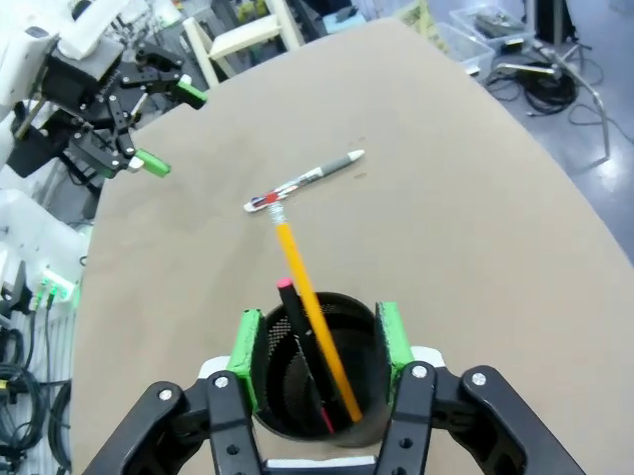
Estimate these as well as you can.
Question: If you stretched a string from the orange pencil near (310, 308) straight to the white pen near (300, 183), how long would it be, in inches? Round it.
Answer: 8in

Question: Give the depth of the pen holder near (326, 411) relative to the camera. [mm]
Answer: 190mm

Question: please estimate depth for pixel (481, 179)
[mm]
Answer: 319mm

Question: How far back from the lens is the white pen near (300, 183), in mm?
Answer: 383mm

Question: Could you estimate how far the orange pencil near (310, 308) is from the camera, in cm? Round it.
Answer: 19cm

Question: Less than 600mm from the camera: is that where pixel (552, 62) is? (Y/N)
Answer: N

